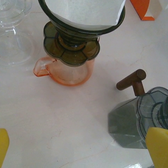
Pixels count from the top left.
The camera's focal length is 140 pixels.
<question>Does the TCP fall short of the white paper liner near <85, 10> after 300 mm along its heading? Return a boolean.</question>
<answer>false</answer>
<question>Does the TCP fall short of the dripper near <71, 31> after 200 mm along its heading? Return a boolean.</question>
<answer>false</answer>
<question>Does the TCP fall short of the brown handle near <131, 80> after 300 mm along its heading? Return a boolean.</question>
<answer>false</answer>
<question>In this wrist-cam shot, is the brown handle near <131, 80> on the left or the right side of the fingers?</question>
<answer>right</answer>
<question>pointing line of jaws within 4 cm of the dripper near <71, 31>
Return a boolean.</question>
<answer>false</answer>
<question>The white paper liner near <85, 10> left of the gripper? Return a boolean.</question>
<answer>false</answer>
